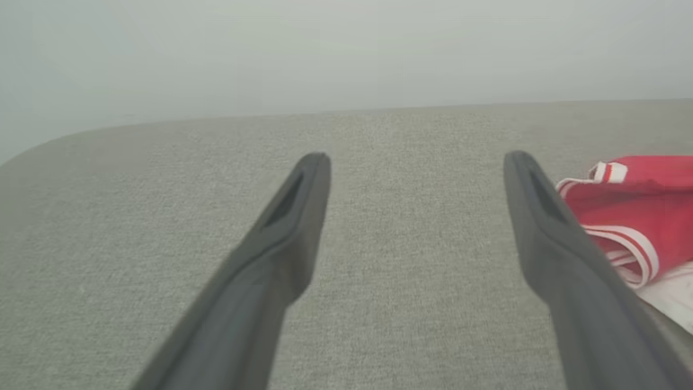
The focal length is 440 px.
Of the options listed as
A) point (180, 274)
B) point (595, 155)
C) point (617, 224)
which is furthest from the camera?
point (595, 155)

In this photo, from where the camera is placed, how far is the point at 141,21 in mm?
610

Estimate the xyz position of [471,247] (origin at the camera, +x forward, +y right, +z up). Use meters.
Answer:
(0.284, 0.081, -0.035)

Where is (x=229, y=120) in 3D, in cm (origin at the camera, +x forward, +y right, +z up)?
(49.7, -12.3, 8.0)

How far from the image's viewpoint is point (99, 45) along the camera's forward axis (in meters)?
0.633

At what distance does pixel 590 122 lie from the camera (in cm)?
40.6

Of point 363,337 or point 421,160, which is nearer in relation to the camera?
point 363,337

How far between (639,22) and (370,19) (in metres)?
0.396

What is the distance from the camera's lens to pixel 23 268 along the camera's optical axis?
330mm

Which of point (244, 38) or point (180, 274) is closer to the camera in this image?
point (180, 274)

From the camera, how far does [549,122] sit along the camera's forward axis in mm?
414

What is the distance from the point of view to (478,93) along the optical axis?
0.634 m

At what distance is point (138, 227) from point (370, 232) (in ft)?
0.539

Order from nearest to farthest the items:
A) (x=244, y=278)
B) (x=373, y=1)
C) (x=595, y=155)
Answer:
(x=244, y=278) < (x=595, y=155) < (x=373, y=1)

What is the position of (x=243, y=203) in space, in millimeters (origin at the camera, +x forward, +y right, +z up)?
(352, -75, -5)

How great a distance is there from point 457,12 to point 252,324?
0.587 metres

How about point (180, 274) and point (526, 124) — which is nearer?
point (180, 274)

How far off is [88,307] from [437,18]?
49.6 cm

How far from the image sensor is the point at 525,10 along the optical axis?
559 millimetres

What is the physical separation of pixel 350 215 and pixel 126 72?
0.486m

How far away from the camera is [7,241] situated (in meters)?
0.360

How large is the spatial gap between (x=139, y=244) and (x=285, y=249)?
10.89 inches

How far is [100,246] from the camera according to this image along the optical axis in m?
0.335
